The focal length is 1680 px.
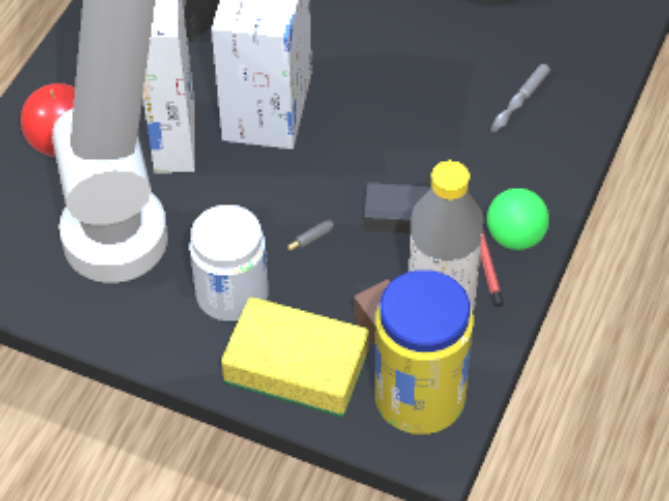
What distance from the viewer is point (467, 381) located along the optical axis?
1.43 metres

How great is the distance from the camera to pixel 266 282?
150.3cm

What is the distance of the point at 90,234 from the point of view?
1520mm

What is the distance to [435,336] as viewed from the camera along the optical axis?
4.368 feet

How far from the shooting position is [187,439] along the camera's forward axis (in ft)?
8.28

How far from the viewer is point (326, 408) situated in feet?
4.75

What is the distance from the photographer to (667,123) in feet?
9.44

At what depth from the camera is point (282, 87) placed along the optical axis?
5.111ft

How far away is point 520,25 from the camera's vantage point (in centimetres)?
172.4
